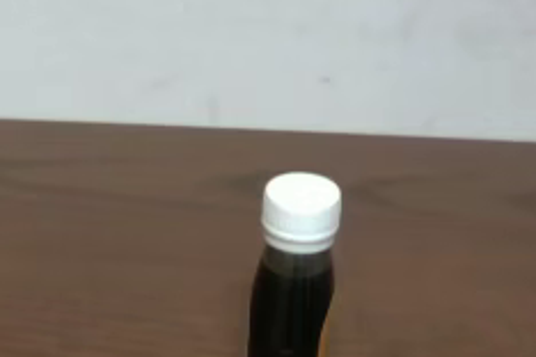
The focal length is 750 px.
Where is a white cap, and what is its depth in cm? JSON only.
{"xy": [303, 195], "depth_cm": 28.1}
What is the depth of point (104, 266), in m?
0.447
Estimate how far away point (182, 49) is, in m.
0.580
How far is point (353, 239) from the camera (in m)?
0.469
